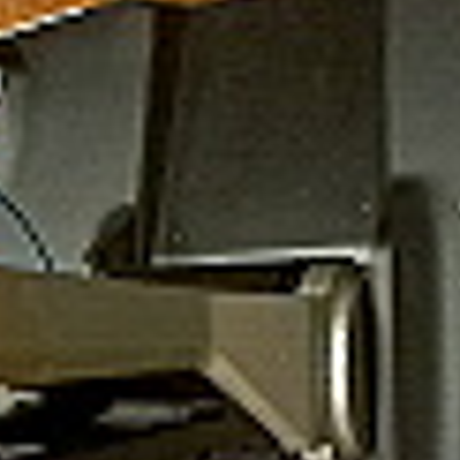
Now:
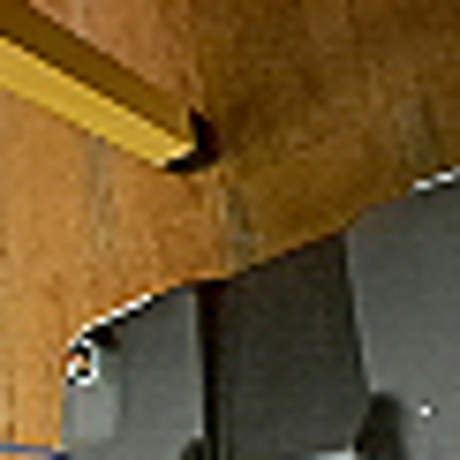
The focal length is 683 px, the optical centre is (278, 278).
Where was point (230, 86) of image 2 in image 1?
out of view
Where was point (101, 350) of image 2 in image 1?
[3, 71]
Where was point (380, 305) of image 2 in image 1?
[429, 57]
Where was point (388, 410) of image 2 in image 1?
[418, 198]
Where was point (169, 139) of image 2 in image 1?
out of view
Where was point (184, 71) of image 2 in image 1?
out of view
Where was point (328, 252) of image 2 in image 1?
out of view
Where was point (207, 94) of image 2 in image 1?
out of view
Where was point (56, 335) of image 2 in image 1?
out of view
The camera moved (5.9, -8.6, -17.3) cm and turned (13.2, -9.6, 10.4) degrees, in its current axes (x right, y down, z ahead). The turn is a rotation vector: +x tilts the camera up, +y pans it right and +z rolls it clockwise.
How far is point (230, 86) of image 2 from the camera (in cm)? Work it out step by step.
Same point in image 1: out of view, so can't triangulate
Depth by eye: about 113.9 cm
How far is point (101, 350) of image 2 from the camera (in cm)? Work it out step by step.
Same point in image 1: (3, 71)
Lens distortion: small
Without the rotation = (3, 71) rotated by (-13.2, 9.6, -10.4) degrees = (119, 278)
Parallax in y = 278 - 350 = -72 px
Pixels from centre = 278 - 278 = 0 px
Depth = (focal length * move down - pixels from centre * move ahead) / parallax = (683 * (-8.6) - 0 * (-17.3)) / (-72) = (-5873.8 - 0) / (-72) = -5873.8 / (-72) = 81.6 cm
